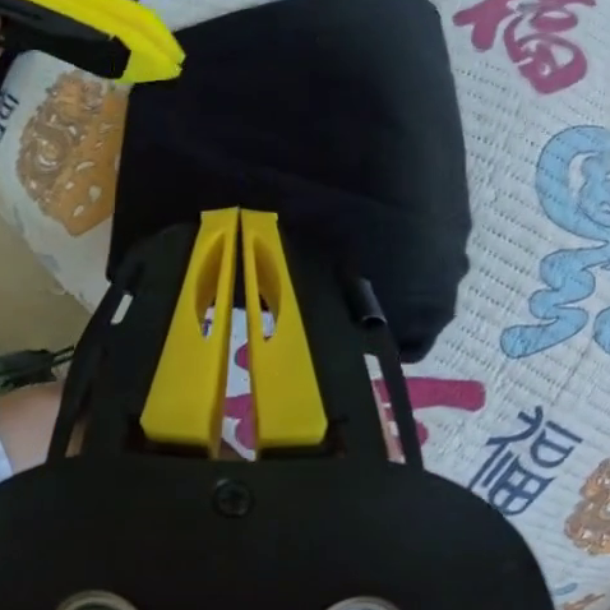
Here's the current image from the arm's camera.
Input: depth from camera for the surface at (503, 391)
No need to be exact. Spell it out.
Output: two hundred thirty millimetres
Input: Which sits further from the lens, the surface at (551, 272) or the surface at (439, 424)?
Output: the surface at (439, 424)
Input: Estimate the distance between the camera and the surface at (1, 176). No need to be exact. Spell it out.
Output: three hundred eight millimetres
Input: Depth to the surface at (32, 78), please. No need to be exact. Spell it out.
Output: two hundred eighty millimetres
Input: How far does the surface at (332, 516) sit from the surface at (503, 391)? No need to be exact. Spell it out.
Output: two hundred twenty-two millimetres
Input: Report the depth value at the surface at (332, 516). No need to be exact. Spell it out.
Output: fifty-two millimetres
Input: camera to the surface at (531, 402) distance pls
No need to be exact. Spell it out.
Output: two hundred twenty-five millimetres
